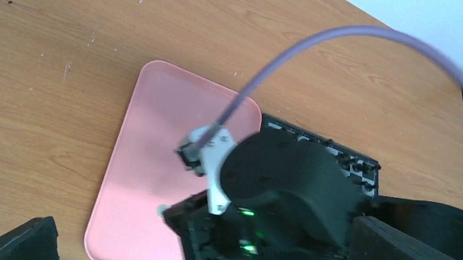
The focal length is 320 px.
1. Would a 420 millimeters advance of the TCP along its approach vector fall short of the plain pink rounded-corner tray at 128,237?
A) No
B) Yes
A)
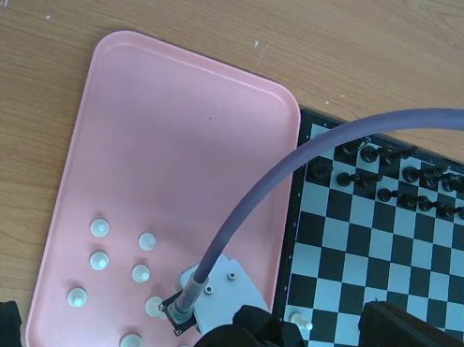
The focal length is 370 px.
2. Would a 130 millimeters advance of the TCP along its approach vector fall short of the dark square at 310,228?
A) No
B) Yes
B)
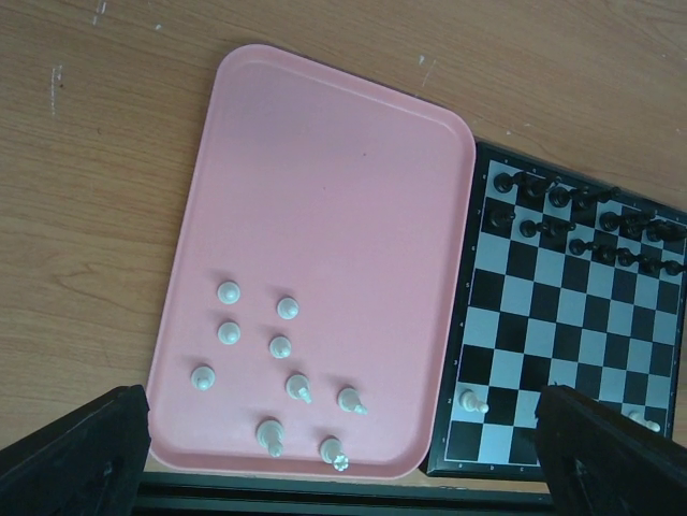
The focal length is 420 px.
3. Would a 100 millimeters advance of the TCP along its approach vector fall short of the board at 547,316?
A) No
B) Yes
B)
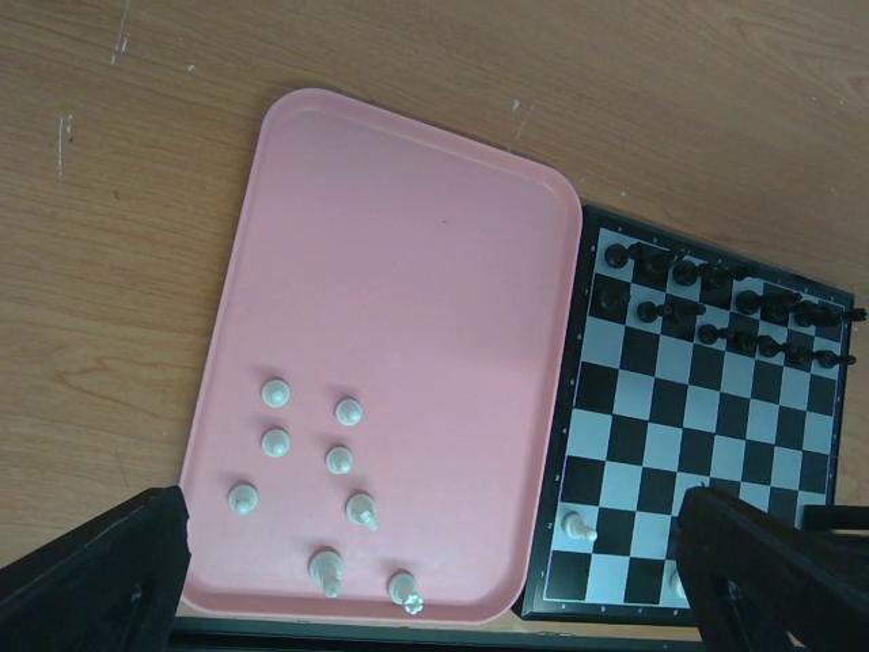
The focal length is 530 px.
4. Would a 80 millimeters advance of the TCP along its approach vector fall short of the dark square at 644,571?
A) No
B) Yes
B)
